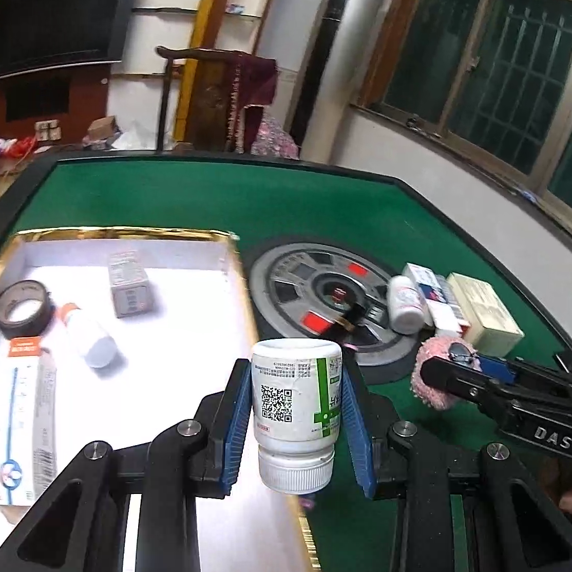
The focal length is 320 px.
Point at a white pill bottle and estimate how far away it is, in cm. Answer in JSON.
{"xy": [295, 412], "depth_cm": 9.6}
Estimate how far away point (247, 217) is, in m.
0.426
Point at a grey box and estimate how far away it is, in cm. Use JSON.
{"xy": [128, 290], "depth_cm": 22.6}
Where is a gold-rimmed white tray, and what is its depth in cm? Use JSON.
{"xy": [175, 349], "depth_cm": 23.1}
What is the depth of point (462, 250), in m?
0.560
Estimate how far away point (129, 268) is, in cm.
23.5
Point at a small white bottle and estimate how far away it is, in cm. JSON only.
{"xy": [88, 337], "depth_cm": 18.3}
